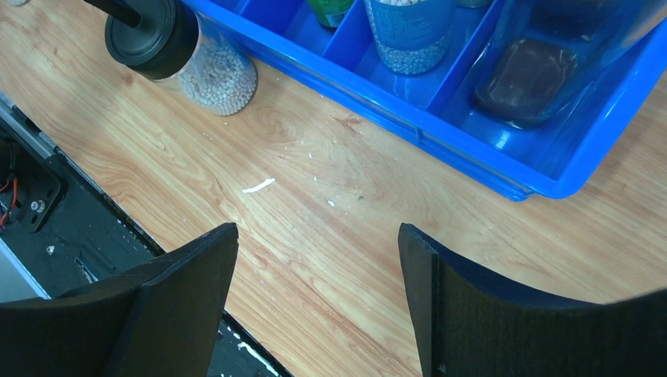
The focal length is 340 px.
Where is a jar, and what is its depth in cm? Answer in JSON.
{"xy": [177, 50], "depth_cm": 23.3}
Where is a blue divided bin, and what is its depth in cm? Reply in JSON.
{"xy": [531, 151], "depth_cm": 24.5}
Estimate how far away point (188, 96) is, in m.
0.291
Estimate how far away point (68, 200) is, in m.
0.379
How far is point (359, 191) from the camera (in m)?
0.283
